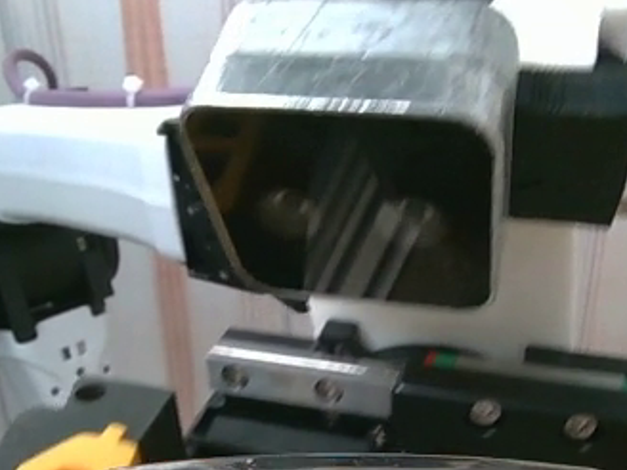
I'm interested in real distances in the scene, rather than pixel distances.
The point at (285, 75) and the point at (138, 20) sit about 25.3 inches from each other.
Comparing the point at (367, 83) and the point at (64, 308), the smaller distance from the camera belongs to the point at (367, 83).
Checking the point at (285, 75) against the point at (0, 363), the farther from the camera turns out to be the point at (0, 363).
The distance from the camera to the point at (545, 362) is 5.6 inches.
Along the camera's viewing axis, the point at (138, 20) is 27.6 inches out.
